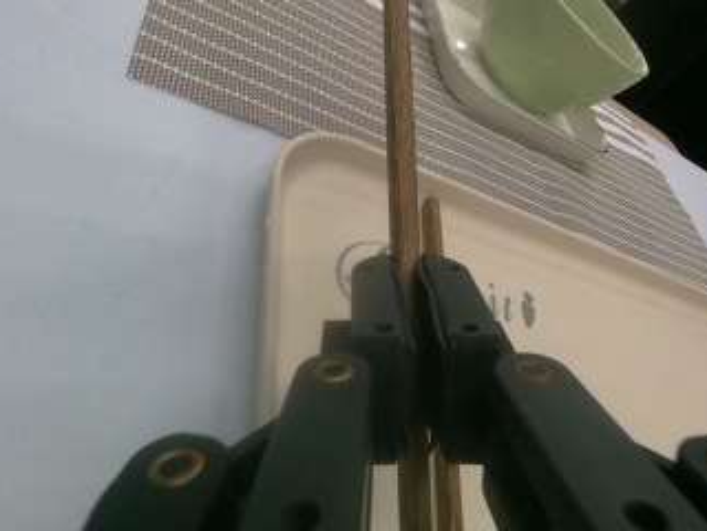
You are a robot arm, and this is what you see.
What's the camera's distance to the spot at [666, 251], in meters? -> 0.353 meters
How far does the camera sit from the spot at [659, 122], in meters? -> 1.370 meters
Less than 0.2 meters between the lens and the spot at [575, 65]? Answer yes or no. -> No
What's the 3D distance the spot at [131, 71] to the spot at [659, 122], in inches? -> 62.4 inches
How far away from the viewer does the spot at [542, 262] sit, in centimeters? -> 24.0 centimeters
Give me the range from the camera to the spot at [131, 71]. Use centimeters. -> 16.5 centimeters
